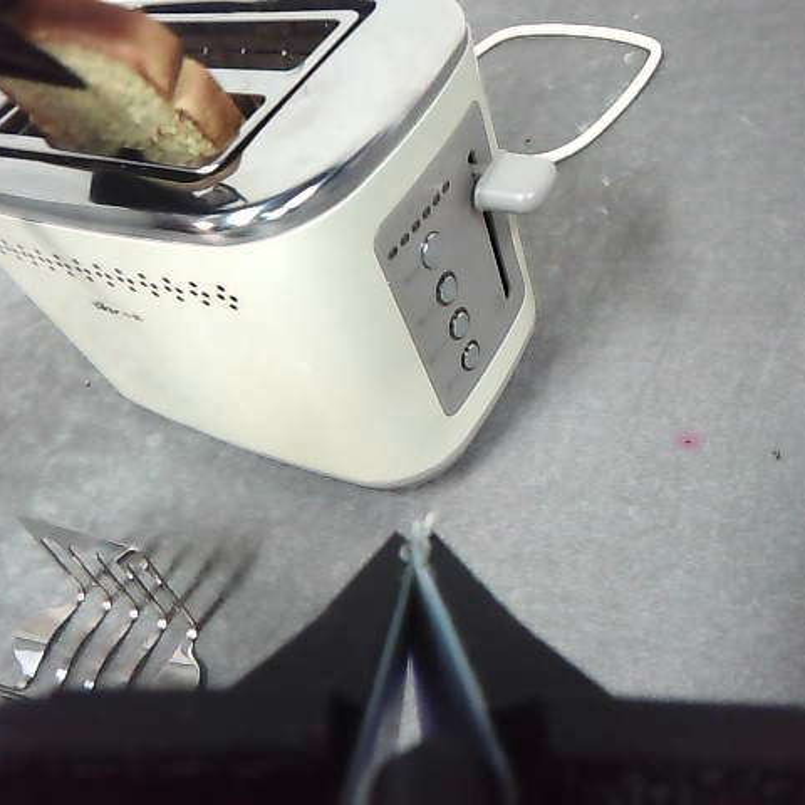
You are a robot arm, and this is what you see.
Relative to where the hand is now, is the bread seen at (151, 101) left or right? Left.
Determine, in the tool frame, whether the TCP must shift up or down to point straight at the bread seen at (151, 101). Up.
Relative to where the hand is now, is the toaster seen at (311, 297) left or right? Left.
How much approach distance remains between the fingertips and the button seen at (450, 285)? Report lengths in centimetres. 18.5 cm.
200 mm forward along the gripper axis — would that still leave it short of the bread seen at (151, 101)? No.
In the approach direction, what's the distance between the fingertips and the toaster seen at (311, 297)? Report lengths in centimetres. 14.1 cm.
